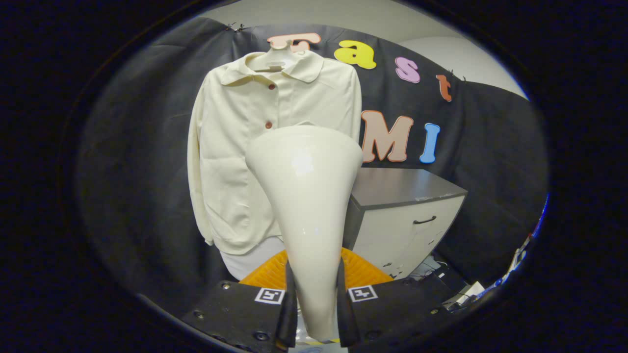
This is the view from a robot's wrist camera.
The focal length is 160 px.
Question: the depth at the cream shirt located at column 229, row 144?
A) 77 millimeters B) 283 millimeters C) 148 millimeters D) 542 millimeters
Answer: B

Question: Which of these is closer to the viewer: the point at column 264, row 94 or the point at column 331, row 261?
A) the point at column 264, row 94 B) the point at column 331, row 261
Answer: B

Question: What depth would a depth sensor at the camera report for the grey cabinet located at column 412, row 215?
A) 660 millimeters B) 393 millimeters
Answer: B

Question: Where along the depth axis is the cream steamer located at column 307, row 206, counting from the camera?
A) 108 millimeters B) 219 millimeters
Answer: A

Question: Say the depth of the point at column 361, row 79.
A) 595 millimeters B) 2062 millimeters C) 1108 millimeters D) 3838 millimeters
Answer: A

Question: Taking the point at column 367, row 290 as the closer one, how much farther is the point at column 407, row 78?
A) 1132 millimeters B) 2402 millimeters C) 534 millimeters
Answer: C

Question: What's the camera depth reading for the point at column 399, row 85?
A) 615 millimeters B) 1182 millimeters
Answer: A

